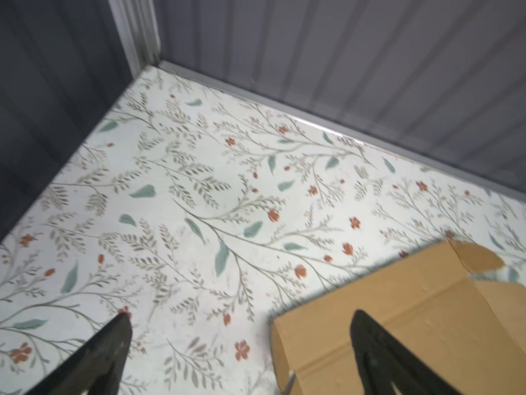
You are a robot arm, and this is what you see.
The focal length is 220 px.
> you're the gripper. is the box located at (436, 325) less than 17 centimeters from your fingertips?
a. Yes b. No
b
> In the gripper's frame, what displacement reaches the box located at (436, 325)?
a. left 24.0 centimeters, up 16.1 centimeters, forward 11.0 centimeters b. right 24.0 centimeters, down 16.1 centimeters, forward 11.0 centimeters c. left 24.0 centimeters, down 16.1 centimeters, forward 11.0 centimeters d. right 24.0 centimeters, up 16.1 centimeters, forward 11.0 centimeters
b
